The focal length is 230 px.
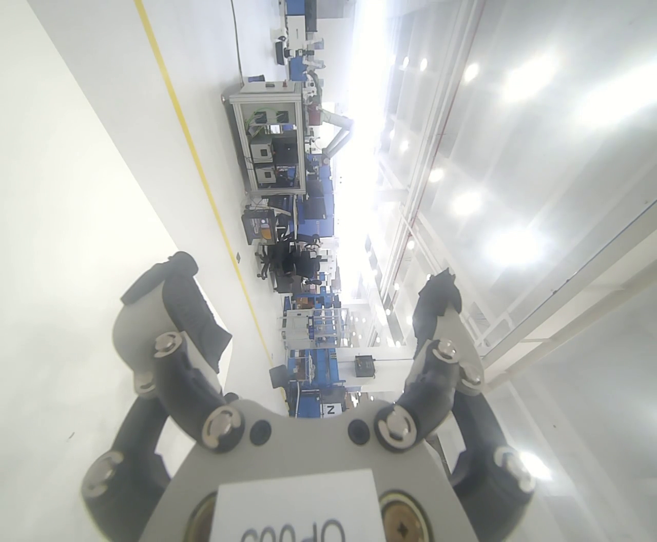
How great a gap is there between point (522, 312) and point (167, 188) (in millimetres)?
5691

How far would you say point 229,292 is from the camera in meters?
2.58

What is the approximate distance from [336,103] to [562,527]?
29.853ft

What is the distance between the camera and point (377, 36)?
193.77 inches

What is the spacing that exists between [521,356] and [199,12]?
688.0 centimetres

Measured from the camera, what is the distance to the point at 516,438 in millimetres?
4432

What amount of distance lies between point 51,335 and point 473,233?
5908mm

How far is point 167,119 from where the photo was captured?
1.60 metres

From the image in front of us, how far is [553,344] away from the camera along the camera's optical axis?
12.751ft

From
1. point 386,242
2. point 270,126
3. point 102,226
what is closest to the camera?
point 102,226

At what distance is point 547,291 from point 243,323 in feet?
15.95

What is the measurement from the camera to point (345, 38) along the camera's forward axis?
475.3 centimetres

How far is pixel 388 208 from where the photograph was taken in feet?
21.96

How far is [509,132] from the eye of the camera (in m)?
3.82

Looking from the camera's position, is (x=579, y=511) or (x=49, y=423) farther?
(x=579, y=511)

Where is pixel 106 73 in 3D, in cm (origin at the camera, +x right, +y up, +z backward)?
(-104.7, 97.7, -114.2)

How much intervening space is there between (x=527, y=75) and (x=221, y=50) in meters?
4.35

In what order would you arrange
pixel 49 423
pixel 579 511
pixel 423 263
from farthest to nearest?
pixel 423 263 → pixel 579 511 → pixel 49 423

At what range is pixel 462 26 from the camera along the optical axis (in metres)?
4.06

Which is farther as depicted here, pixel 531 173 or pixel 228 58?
pixel 531 173

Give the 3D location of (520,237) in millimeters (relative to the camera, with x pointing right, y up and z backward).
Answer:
(3576, 557, -4004)

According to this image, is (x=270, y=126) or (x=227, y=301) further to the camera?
(x=270, y=126)

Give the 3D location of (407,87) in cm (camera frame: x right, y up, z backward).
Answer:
(221.8, 440.8, -555.1)
